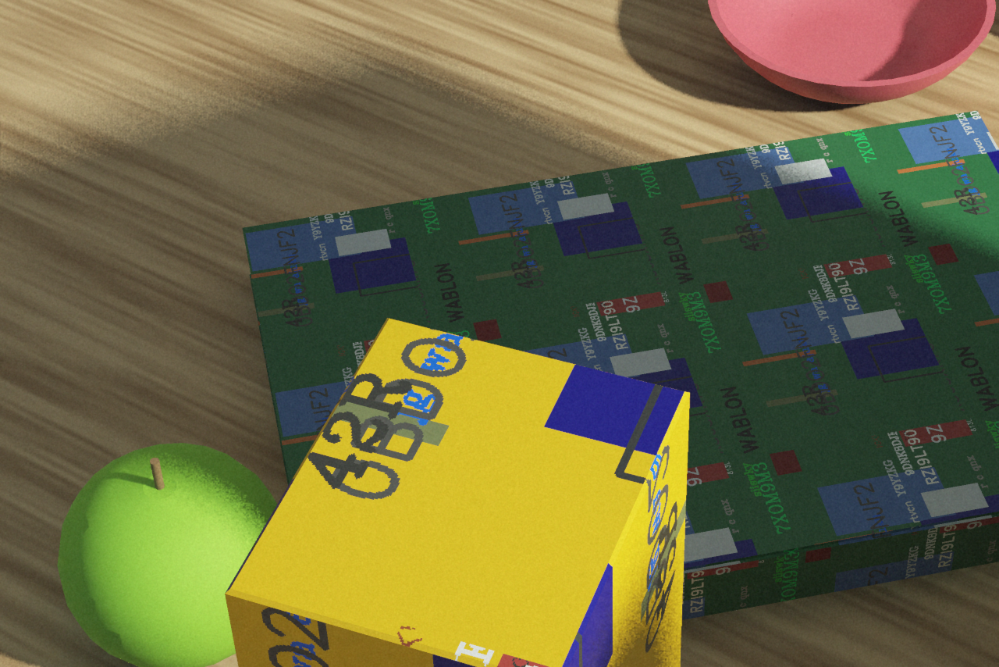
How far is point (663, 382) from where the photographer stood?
2.239 ft

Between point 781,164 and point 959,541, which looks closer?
point 959,541

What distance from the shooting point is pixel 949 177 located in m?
0.744

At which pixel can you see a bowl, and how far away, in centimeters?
[854,43], 82.5 centimeters

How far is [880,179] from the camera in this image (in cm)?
74.4

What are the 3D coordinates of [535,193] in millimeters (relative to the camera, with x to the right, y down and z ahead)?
(12, -46, 745)

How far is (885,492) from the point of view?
64.9cm

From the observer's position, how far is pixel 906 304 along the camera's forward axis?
0.703 metres

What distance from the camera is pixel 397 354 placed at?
43.4 centimetres

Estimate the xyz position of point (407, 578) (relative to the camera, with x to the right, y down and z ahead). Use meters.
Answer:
(-0.016, 0.042, 0.395)

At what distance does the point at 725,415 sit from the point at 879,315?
64 millimetres

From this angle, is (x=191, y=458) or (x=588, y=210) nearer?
(x=191, y=458)

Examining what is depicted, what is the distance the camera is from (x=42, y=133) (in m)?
0.810

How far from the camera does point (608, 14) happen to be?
0.848 m

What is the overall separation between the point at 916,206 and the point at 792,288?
57mm

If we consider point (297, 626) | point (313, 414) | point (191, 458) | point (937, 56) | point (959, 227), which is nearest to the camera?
point (297, 626)

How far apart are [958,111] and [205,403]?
0.939 ft

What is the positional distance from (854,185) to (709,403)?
110 mm
